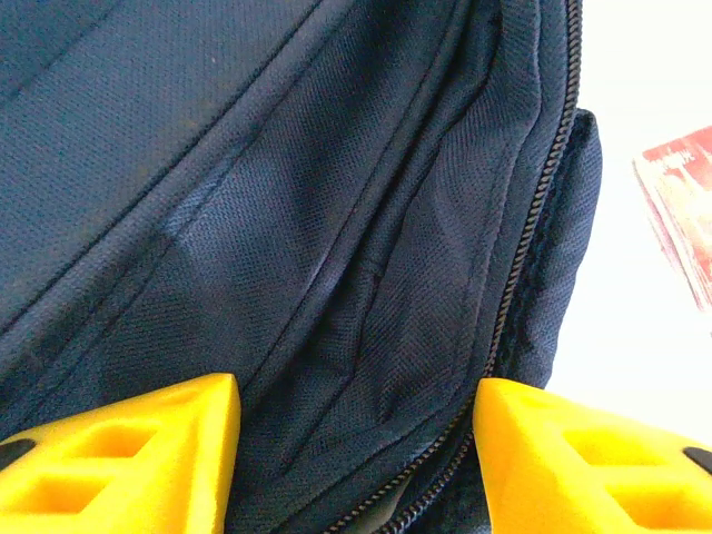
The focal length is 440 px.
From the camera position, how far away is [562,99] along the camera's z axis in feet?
0.324

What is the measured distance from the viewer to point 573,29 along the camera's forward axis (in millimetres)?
96

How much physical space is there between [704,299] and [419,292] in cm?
15.0

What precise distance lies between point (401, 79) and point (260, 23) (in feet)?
0.137

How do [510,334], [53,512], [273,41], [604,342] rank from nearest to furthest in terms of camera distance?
1. [53,512]
2. [273,41]
3. [510,334]
4. [604,342]

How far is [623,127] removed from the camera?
193 millimetres

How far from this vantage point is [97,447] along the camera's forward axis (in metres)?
0.069

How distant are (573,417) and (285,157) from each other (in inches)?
3.12

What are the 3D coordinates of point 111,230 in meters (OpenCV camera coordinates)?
(-0.043, -0.006, 0.077)

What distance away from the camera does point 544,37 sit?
10.0 centimetres

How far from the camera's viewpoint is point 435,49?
0.118 meters

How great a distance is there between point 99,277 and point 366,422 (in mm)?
66

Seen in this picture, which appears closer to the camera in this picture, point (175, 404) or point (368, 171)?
point (175, 404)

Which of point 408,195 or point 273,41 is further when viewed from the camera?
point 408,195

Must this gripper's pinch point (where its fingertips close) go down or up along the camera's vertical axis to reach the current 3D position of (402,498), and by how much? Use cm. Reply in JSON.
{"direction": "down", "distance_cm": 2.1}

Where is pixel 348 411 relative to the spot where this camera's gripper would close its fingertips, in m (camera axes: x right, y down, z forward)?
(-0.002, 0.006, 0.012)

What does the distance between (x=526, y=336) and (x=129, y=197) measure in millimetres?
96

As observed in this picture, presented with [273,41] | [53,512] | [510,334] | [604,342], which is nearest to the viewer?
[53,512]

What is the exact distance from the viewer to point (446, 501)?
0.109 metres

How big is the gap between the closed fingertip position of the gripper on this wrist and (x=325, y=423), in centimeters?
1.7

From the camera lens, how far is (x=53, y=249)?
7.3cm

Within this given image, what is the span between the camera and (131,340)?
90 millimetres

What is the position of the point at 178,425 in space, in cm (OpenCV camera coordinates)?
(-2.8, 2.6, 7.0)

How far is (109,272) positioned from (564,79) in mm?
104

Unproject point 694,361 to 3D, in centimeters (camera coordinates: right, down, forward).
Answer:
(14.1, 4.0, 17.9)

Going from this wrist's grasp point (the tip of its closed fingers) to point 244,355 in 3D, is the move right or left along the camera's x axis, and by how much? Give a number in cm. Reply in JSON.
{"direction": "left", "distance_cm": 2.6}

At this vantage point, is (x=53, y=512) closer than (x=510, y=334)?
Yes
